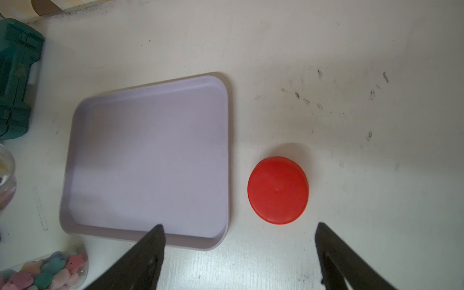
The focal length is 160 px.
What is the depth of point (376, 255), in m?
0.168
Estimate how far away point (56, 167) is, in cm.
31.9
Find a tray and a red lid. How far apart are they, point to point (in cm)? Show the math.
Tray: pixel (147, 173), depth ≈ 25.5 cm
Red lid: pixel (278, 182), depth ≈ 17.7 cm
Offset across the image ≈ 18.5 cm
Depth offset = 25.5 - 17.7 = 7.8 cm
Total distance = √(offset across the image² + depth offset²) = √(18.5² + 7.8²) = 20.1 cm
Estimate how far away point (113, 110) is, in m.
0.296
